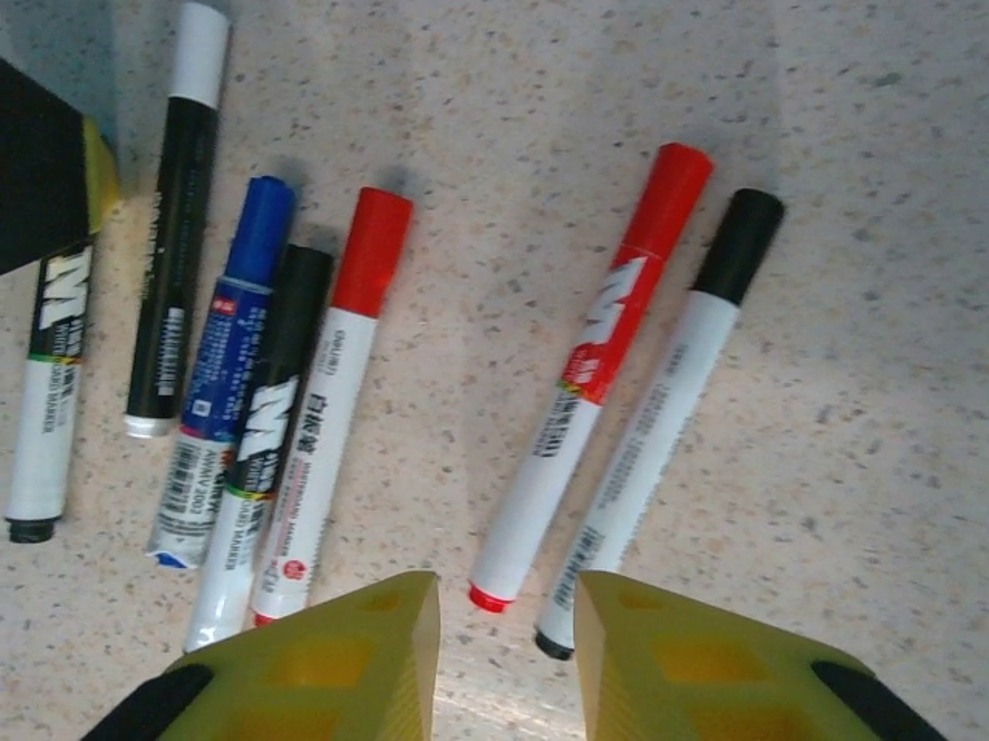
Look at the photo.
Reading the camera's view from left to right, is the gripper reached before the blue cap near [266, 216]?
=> No
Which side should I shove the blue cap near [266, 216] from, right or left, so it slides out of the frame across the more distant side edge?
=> Left
